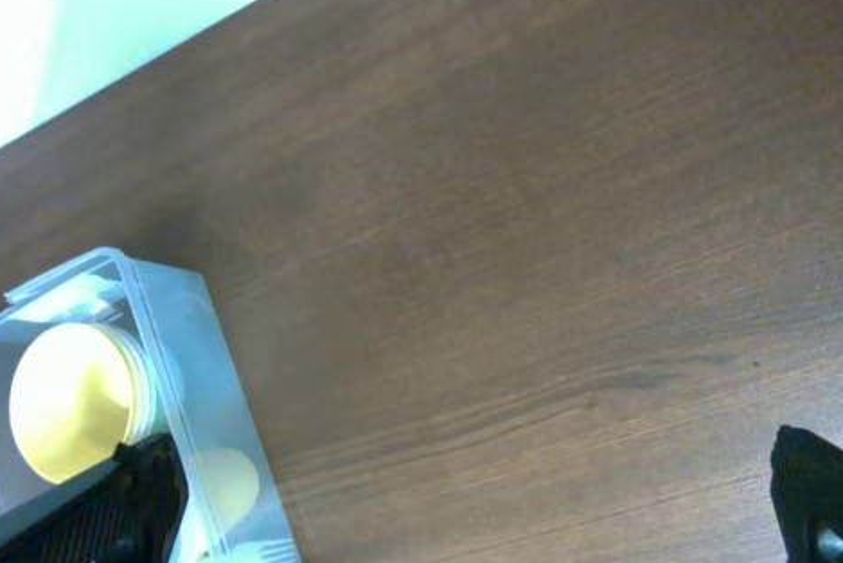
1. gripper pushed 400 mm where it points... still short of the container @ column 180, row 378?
No
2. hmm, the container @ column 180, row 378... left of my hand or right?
Left
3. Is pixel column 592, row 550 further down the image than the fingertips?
Yes
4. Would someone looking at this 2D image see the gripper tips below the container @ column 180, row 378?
Yes
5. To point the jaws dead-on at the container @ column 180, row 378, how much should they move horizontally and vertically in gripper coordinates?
204 mm to the left / 183 mm down
